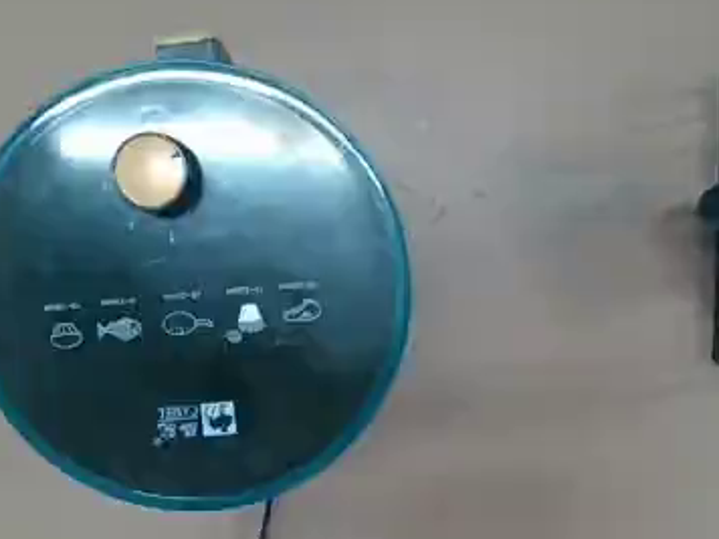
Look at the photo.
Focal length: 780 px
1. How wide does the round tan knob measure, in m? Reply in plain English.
Best guess: 0.032 meters.
